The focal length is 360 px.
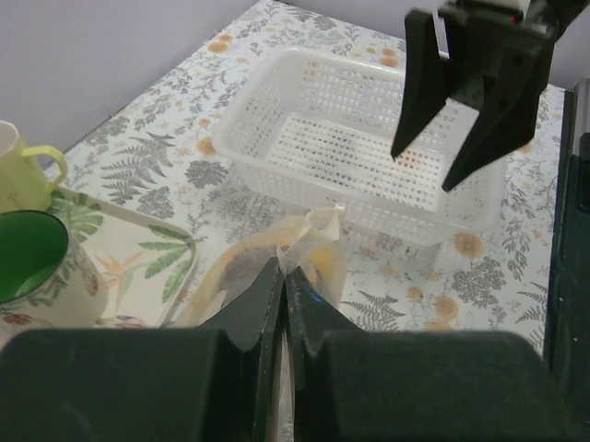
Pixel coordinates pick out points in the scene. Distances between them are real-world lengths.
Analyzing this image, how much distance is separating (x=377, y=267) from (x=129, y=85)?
52.1 centimetres

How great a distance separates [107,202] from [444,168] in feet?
1.650

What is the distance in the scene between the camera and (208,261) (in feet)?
1.507

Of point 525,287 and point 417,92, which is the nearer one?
point 417,92

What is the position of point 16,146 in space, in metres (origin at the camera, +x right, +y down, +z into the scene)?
(-0.303, -0.087, 0.398)

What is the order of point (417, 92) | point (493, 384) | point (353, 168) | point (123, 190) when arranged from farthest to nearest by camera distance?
point (353, 168)
point (123, 190)
point (417, 92)
point (493, 384)

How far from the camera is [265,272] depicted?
12.6 centimetres

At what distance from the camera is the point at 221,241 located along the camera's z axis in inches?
18.78

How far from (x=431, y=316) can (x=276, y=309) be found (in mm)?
393

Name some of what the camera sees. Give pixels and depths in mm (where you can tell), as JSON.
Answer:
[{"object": "green mug", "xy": [32, 262], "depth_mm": 384}, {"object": "leaf-print tray", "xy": [139, 262], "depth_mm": 447}, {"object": "zip-top bag", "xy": [277, 251]}, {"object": "pale yellow cup", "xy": [18, 169], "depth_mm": 408}]

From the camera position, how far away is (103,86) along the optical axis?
58.2cm

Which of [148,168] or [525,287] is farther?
[148,168]

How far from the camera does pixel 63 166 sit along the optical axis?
0.433 meters

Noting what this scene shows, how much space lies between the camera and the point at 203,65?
27.68 inches

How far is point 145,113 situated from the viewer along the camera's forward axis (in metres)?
0.614

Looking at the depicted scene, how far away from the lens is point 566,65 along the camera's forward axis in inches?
29.18

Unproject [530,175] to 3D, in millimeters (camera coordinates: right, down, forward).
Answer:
(394, -80, 580)

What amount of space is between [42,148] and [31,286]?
0.158 metres
